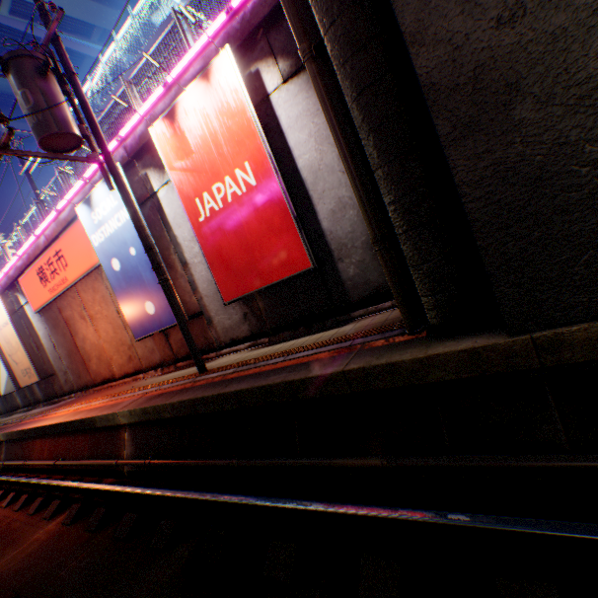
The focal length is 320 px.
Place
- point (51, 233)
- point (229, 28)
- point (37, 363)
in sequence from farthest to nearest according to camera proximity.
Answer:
point (37, 363)
point (51, 233)
point (229, 28)

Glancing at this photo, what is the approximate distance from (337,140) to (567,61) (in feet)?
7.41

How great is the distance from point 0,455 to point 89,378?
4.37m

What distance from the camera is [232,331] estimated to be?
866cm

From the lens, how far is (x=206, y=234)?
287 inches

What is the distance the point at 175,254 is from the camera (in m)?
8.96

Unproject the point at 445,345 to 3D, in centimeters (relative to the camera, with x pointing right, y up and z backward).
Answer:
(160, -51, -346)

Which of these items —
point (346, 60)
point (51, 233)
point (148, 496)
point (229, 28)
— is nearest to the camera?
point (346, 60)

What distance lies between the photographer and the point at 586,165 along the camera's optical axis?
2.51 m

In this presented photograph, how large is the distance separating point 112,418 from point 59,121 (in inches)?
253

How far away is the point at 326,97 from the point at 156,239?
6.89m

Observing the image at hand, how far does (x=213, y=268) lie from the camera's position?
7.48 m

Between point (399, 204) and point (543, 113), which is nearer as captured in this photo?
point (543, 113)

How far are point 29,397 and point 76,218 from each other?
44.4 ft

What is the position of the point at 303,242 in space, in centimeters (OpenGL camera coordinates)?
(8, 110, -616)

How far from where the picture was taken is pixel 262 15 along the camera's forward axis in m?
5.87

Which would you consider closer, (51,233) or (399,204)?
(399,204)

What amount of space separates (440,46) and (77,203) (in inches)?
445

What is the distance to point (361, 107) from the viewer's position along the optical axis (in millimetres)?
3559

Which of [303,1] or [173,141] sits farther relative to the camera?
[173,141]

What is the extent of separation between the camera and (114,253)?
30.1 feet

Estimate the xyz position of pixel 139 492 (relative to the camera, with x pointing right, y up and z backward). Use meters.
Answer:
(-2.51, -3.05, -4.91)

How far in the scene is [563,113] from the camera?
2.49m
